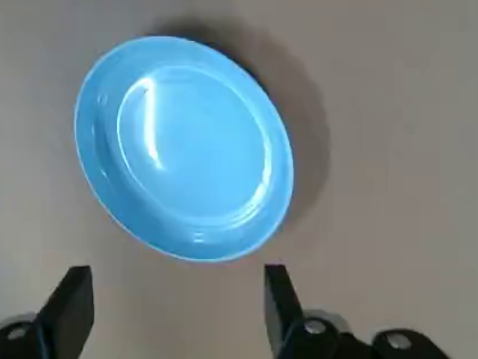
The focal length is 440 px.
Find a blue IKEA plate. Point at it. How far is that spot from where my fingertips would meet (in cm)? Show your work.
Where the fingertips would meet: at (180, 278), depth ≈ 15.6 cm
Blue IKEA plate: at (184, 150), depth ≈ 37.2 cm
Forward = object depth - fingertip depth = 37.2 - 15.6 = 21.6 cm
Right of the fingertips ≈ -0.9 cm
Down from the fingertips ≈ -3.3 cm
Distance = sqrt(forward^2 + right^2 + down^2) = sqrt(21.6^2 + (-0.9)^2 + (-3.3)^2) = 21.9 cm
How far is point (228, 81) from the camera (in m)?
0.332
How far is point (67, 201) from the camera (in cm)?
46.0
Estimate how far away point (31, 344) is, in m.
0.099
